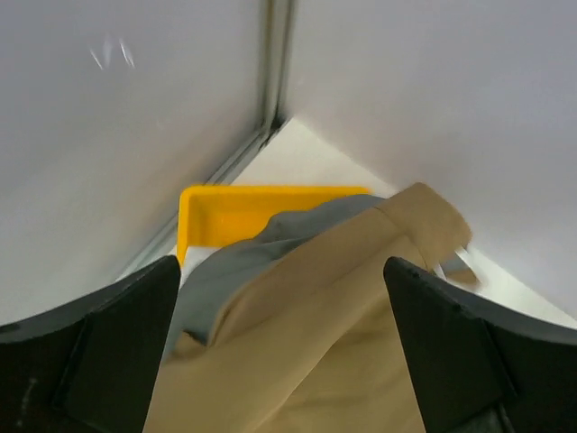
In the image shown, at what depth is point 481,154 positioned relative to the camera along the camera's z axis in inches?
14.89

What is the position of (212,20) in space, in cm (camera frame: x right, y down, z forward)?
(-6.8, -17.5, 30.6)

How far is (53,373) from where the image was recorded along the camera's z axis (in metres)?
0.069

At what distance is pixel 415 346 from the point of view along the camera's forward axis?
0.119 meters

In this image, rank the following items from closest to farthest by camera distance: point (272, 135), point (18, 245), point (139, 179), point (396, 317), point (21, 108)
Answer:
1. point (396, 317)
2. point (21, 108)
3. point (18, 245)
4. point (139, 179)
5. point (272, 135)

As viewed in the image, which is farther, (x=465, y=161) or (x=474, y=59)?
(x=465, y=161)

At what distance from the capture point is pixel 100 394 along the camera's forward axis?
0.086m

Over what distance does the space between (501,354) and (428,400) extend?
4.6 centimetres

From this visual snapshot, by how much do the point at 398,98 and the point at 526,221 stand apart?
212 mm

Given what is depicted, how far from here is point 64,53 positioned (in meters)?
0.212

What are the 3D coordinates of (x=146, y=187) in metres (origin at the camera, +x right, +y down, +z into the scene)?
(-0.164, -0.037, 0.400)

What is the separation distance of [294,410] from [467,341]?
0.781 ft

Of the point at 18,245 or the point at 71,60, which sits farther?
the point at 18,245

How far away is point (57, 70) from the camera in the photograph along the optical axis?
0.707ft

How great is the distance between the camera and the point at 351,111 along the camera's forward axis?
0.467 meters

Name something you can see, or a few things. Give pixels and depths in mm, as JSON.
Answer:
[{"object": "yellow bin", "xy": [244, 210], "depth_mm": 470}, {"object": "grey garment", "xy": [262, 248], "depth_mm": 322}, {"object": "skirt", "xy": [343, 316], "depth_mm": 250}]

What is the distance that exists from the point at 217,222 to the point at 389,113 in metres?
0.255

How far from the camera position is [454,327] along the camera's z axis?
9.2 cm
